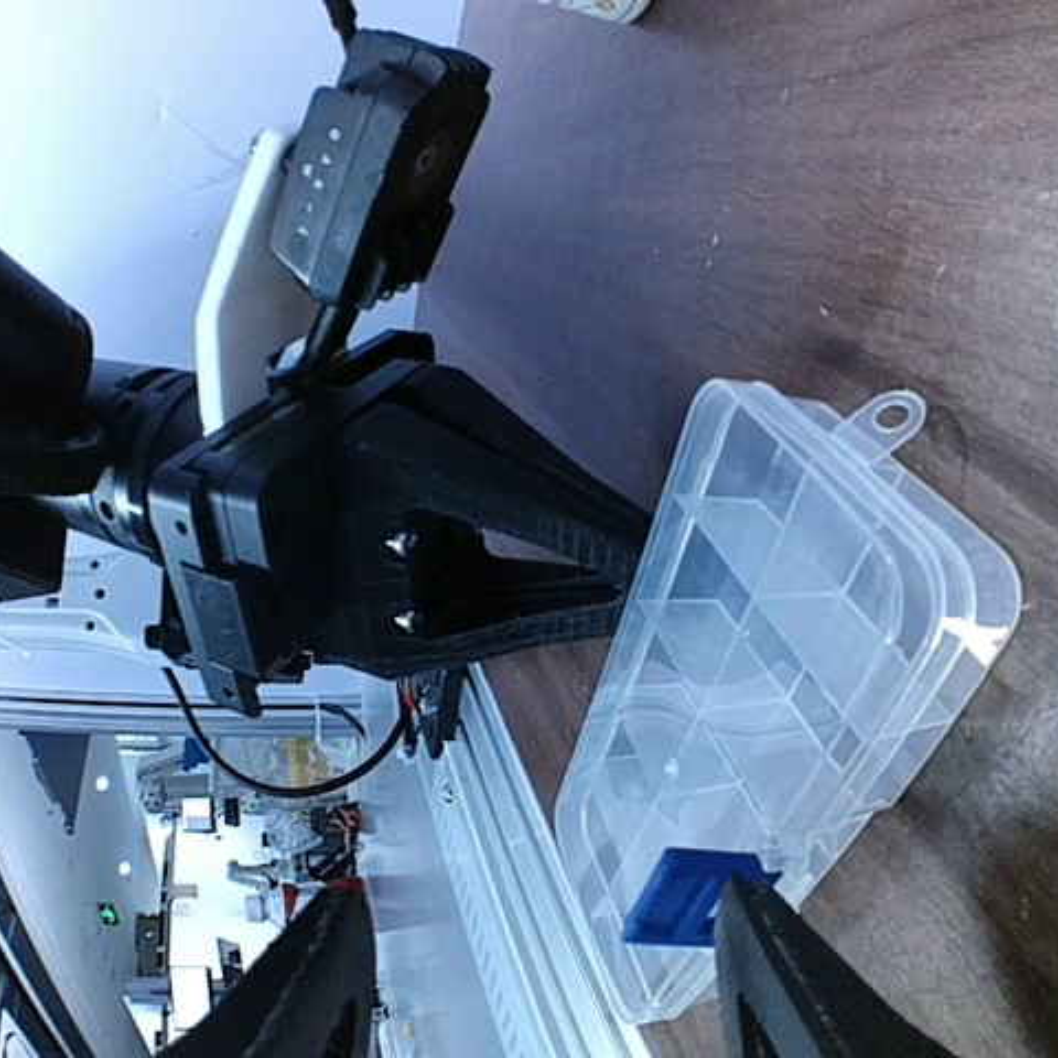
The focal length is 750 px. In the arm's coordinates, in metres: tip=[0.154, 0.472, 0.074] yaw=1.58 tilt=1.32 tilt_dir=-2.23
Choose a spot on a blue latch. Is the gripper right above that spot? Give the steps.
Blue latch: pixel (675, 913)
Spot straight below the gripper: (866, 864)
Gap right in the picture: about -0.007 m
Gap up in the picture: about -0.004 m
Picture right, in the arm's axes = (cos(yaw), sin(yaw)) = (cos(1.58), sin(1.58)) = (-0.009, 1.000)
Picture up, in the arm's axes = (-sin(yaw), cos(yaw)) = (-1.000, -0.009)
Move = gap right * picture right + gap up * picture up = -0.007 * (-0.009, 1.000) + (-0.004) * (-1.000, -0.009) = (0.004, -0.007) m
New position = tip + move = (0.154, 0.472) + (0.004, -0.007) = (0.158, 0.465) m
Length of the move = sqrt(0.004^2 + (-0.007)^2) = 0.008 m
Lined up (within 0.02 m)? 0.008 < 0.02, so yes
